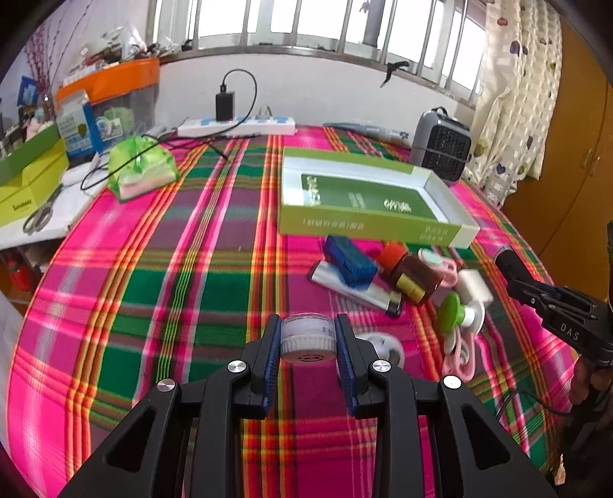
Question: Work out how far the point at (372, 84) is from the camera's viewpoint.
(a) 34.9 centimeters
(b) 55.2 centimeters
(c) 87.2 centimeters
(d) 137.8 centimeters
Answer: (b)

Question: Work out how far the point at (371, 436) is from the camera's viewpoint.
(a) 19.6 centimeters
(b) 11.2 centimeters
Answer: (b)

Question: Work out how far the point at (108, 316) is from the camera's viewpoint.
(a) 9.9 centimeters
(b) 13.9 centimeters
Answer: (b)

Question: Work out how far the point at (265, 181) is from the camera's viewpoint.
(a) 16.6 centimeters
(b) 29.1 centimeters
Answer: (b)

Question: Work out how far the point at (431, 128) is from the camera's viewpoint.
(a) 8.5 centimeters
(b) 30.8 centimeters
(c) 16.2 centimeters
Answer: (b)

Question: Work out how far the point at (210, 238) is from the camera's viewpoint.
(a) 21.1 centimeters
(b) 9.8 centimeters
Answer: (a)

